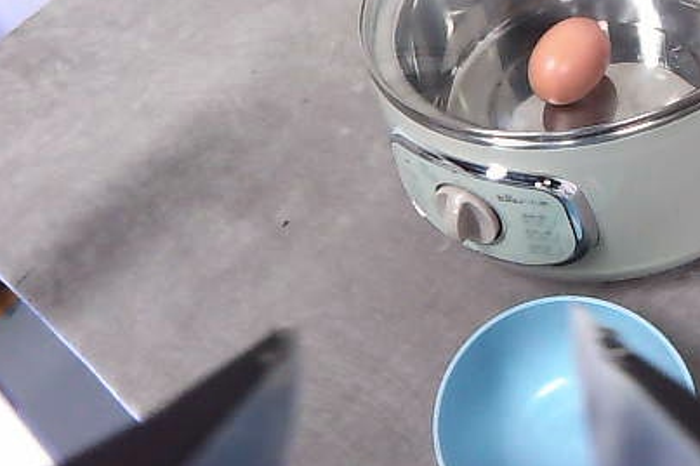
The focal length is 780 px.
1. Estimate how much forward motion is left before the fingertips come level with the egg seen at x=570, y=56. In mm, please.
333
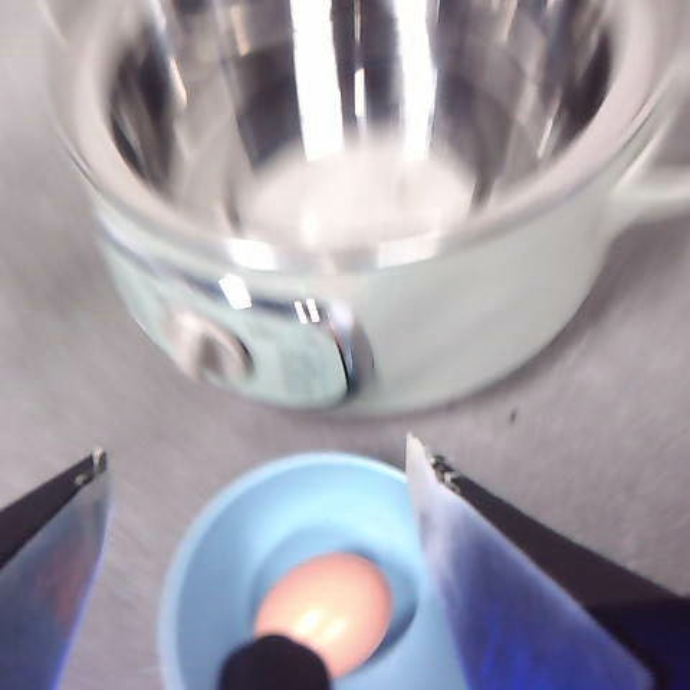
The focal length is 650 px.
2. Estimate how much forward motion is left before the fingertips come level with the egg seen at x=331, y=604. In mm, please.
80
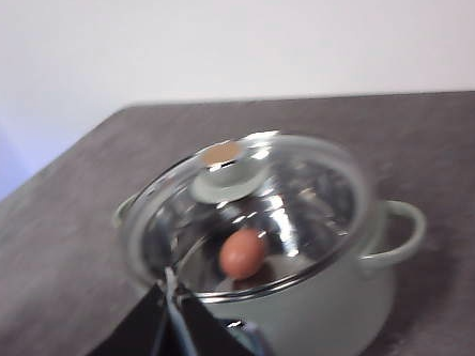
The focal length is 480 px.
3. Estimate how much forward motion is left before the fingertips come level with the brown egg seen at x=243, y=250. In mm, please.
308
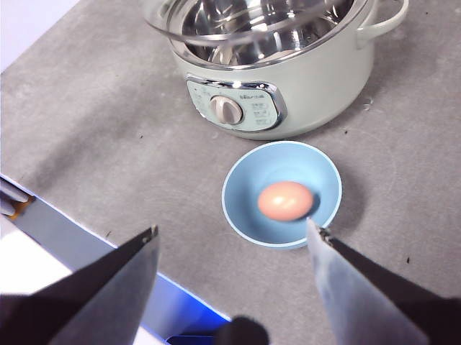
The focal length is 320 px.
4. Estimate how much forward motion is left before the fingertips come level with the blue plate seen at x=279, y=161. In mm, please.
235
